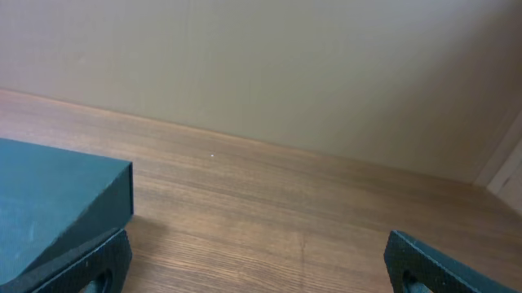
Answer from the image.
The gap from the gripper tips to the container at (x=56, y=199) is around 23 centimeters.
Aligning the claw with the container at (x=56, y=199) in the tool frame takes 18 centimeters to the left and 7 centimeters down.
